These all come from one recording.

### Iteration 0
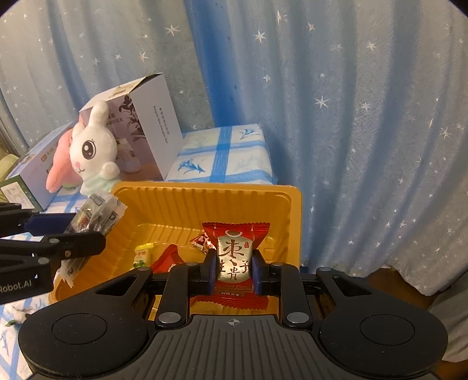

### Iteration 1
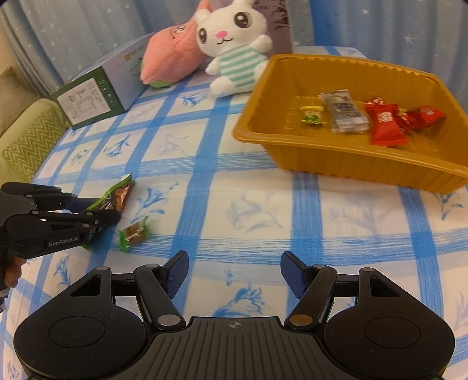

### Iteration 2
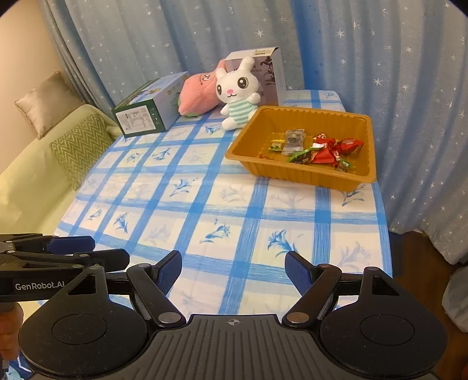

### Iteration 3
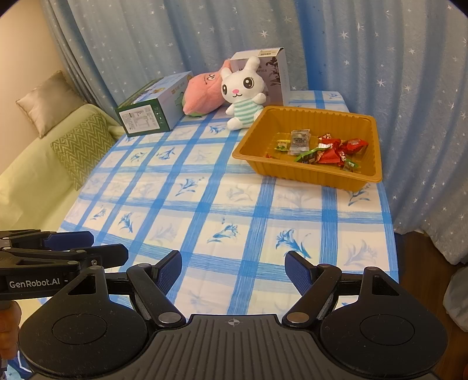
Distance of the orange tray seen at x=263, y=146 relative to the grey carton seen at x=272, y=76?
218 millimeters
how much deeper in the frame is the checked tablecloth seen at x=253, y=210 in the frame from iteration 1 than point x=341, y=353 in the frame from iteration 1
184 millimeters
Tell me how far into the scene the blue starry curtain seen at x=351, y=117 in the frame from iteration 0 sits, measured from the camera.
401 millimeters
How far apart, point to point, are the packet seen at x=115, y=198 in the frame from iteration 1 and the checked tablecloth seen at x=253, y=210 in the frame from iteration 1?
168 millimeters
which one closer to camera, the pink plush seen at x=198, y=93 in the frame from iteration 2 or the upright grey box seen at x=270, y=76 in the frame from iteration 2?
the upright grey box
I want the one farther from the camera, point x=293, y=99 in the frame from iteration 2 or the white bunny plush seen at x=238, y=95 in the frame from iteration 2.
point x=293, y=99 in the frame from iteration 2
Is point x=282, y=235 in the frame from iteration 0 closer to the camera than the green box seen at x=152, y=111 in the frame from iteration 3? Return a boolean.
true
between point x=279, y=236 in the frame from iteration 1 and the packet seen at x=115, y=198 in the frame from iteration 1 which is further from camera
the packet seen at x=115, y=198 in the frame from iteration 1
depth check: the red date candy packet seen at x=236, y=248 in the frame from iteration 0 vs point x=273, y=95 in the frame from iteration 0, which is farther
point x=273, y=95 in the frame from iteration 0
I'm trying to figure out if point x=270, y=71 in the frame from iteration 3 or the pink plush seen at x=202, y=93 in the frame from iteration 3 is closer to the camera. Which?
point x=270, y=71 in the frame from iteration 3
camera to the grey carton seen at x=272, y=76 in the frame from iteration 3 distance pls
515 millimeters
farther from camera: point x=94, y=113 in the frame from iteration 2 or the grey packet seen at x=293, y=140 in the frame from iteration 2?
point x=94, y=113 in the frame from iteration 2
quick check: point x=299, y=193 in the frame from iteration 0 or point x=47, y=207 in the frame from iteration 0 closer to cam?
point x=299, y=193 in the frame from iteration 0
